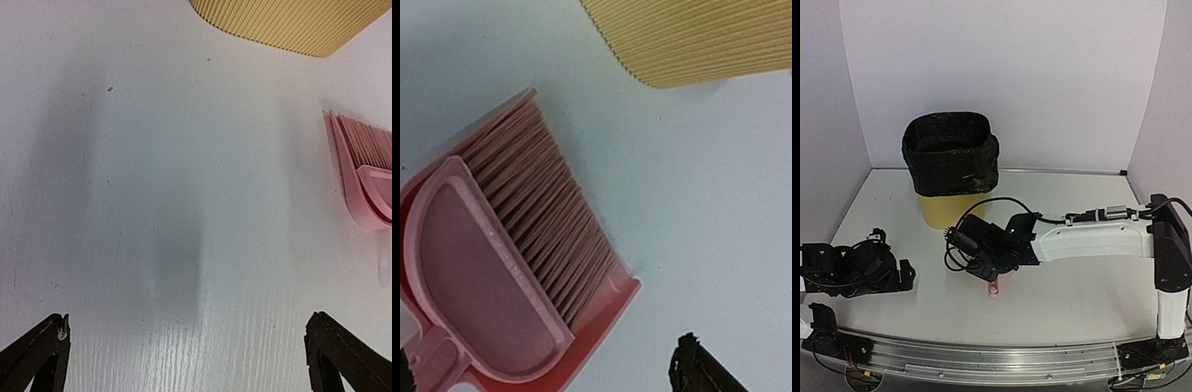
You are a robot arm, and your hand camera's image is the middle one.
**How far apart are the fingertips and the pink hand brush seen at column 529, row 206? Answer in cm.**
Roughly 12 cm

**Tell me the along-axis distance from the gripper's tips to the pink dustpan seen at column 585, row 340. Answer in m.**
Roughly 0.09 m

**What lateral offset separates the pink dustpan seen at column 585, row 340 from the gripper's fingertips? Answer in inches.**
Right: 1 in

